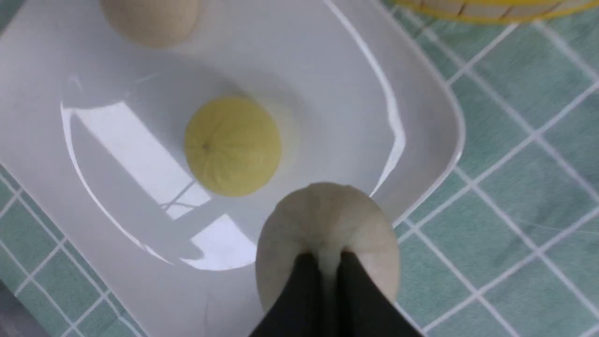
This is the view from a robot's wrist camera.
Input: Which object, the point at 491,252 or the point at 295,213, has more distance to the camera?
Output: point at 491,252
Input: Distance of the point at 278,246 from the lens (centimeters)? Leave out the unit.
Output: 12.6
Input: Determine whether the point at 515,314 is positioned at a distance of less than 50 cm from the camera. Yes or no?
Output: yes
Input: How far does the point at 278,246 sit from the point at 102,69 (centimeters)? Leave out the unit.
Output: 20.2
